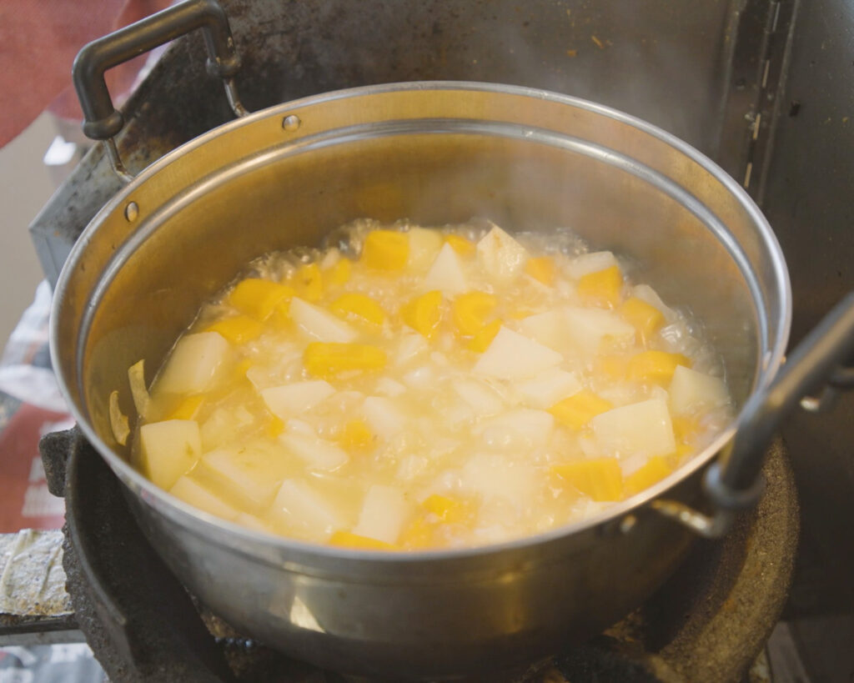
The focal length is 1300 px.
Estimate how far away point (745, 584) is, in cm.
56.5
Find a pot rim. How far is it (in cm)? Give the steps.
Pixel: (459, 552)
Opposite edges: (65, 394), (787, 281)
Span in the image = √((787 - 65)² + (394 - 281)²) = 731 px
Actual span ≈ 28.1 cm
Depth = focal length · actual span / span in the image = 1300 · 28.1 / 731 = 50.0 cm
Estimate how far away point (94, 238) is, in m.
0.586
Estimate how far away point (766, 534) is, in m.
0.581
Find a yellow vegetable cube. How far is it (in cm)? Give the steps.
Pixel: (341, 359)
Opposite edges: (303, 359), (385, 357)
Span in the image = √((385 - 303)² + (359 - 357)²) = 82 px
Actual span ≈ 4.2 cm
Depth = focal length · actual span / span in the image = 1300 · 4.2 / 82 = 66.6 cm
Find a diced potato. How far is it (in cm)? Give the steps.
Pixel: (514, 357)
Opposite edges: (477, 359), (562, 356)
Span in the image = √((562 - 477)² + (359 - 356)²) = 85 px
Actual span ≈ 4.3 cm
Depth = focal length · actual span / span in the image = 1300 · 4.3 / 85 = 65.8 cm
